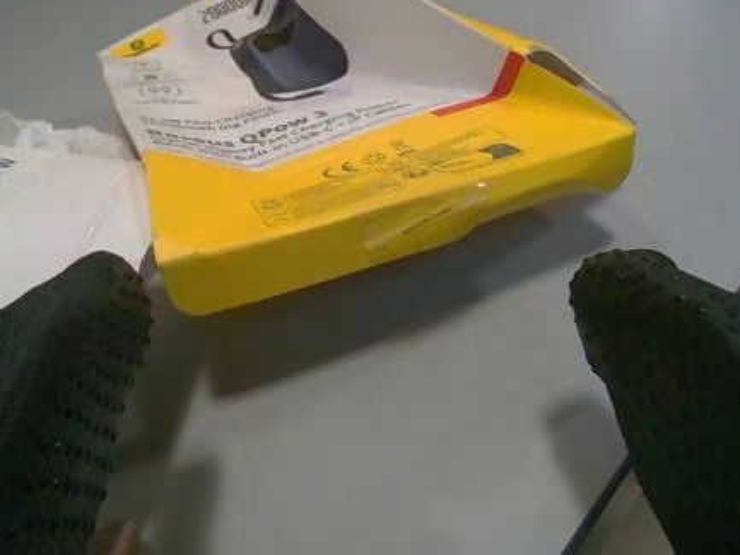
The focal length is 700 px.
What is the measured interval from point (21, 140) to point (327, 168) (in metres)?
0.10

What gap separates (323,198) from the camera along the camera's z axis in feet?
0.46

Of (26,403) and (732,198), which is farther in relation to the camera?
(732,198)

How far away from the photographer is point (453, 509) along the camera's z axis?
0.12 m

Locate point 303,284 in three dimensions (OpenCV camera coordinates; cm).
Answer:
(-1.4, 0.1, 14.0)

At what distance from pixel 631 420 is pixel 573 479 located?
0.122 feet

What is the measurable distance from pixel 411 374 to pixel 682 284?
0.226 feet

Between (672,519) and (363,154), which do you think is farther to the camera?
(363,154)

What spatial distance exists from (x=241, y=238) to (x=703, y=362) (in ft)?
0.26

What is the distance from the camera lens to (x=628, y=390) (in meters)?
0.09

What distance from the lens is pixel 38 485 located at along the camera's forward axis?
0.218 feet

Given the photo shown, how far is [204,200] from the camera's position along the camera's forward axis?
139mm

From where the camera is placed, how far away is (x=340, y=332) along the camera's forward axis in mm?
158

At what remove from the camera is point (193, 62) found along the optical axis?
22.1 centimetres

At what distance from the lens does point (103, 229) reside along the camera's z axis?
128 millimetres

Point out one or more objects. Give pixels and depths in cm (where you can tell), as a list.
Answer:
- yellow box [387,202]: 13.6 cm
- worktop [643,4]

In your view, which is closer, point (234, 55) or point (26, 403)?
point (26, 403)

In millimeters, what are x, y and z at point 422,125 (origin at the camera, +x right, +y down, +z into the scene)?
(12, -36, 164)
